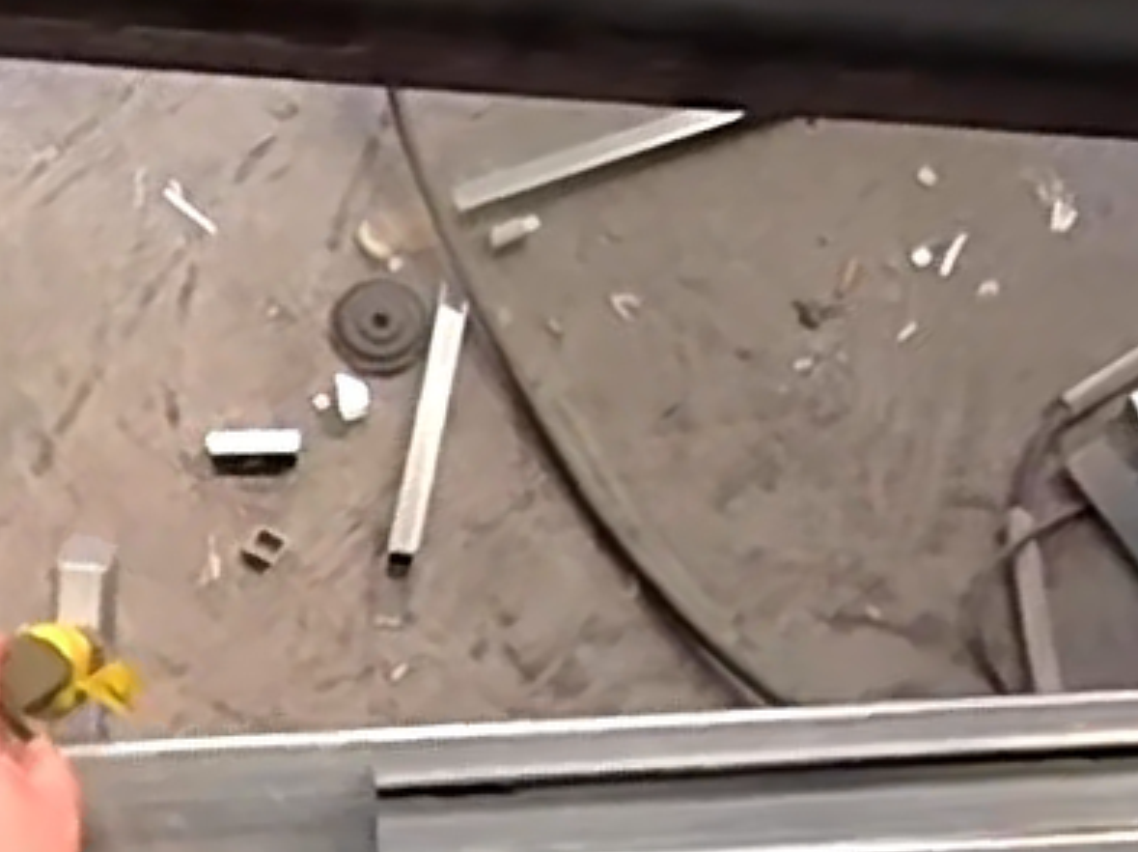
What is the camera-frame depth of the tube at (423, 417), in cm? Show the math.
Opposite edges: (454, 300), (398, 573)
Physical size across the view: about 25.7 cm
Apparent size = sqrt((454 - 398)^2 + (573 - 300)^2) = 279 px
Focal length: about 1770 px
Depth = focal length * physical size / apparent size = 1770 * 25.7 / 279 = 163.0 cm
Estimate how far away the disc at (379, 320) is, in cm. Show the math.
Opposite edges: (379, 274), (379, 379)
Physical size across the view: about 10.1 cm
Apparent size = 379 - 274 = 105 px
Depth = focal length * physical size / apparent size = 1770 * 10.1 / 105 = 170.3 cm
